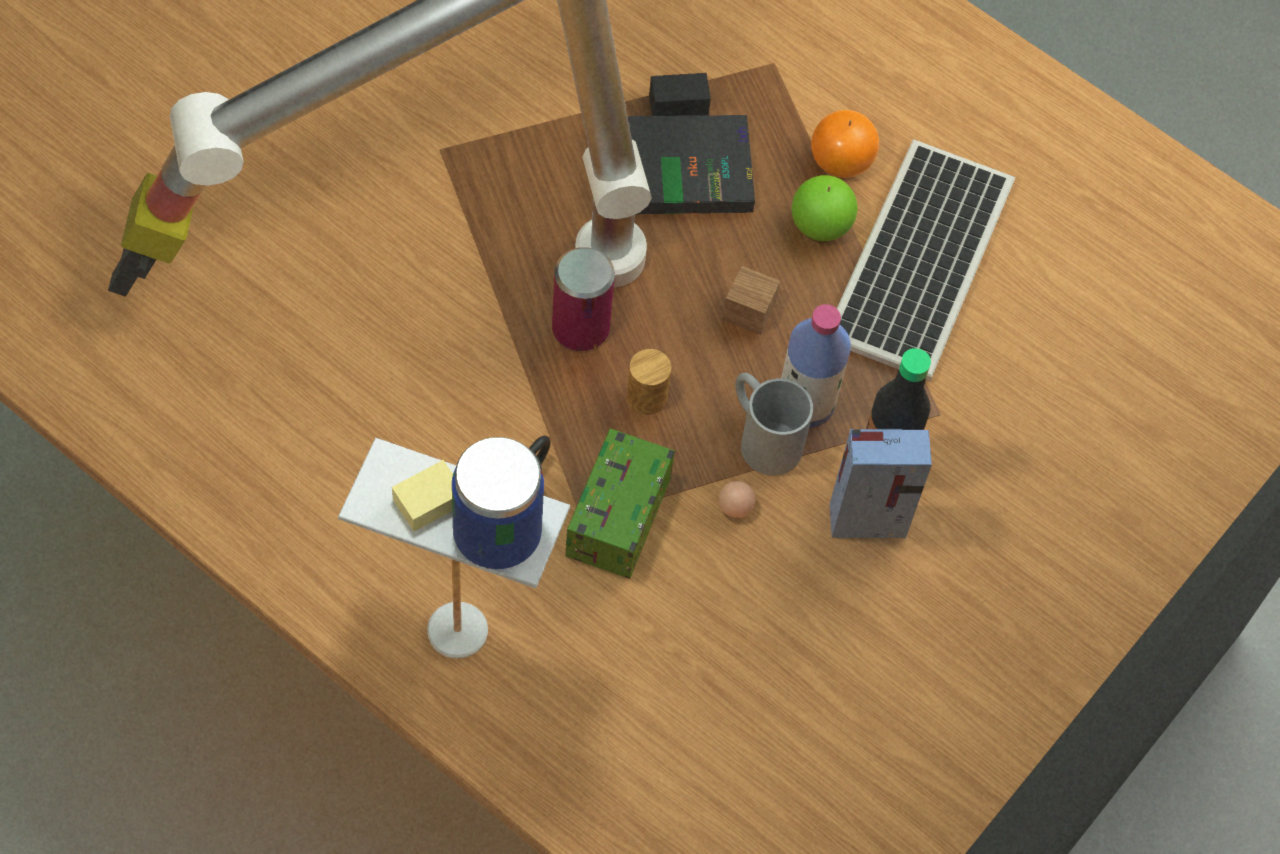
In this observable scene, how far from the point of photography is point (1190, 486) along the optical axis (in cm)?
265.9

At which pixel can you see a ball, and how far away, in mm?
[737, 499], 2576 mm

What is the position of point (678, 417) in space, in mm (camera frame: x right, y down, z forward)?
(43, -11, 2662)

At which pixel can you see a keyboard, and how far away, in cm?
(922, 255), 276.8 cm

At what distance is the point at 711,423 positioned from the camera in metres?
2.661

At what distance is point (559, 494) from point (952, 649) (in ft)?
1.498

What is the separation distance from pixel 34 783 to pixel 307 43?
1.173 metres

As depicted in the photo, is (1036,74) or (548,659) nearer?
(548,659)

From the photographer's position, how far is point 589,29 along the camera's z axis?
2.330 m

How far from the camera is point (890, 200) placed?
2.802 meters

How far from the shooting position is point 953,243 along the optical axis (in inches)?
109.24

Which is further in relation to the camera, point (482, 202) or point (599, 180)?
point (482, 202)

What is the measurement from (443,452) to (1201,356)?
87.6 centimetres

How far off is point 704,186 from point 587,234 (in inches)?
6.22

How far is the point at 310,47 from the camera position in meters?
2.880

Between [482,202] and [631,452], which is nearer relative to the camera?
[631,452]

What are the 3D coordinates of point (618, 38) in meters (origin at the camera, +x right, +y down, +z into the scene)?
(-0.026, -0.474, 2.913)

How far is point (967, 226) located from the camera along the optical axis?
2.787m

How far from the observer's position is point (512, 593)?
2.549 metres
